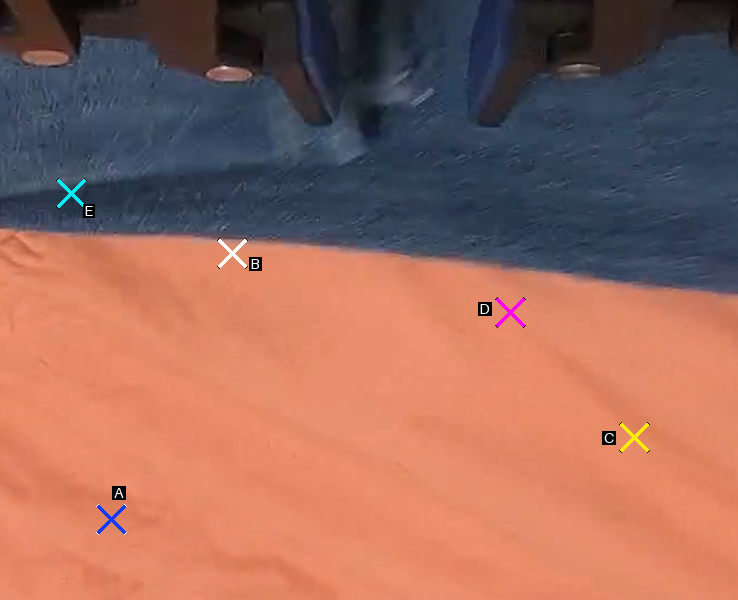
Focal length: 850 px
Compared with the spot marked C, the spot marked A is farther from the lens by 10cm.
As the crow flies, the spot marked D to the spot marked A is 20cm.
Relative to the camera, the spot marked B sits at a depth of 22cm.
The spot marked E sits 20cm from the camera.
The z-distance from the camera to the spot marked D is 21cm.
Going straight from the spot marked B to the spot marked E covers 5cm.
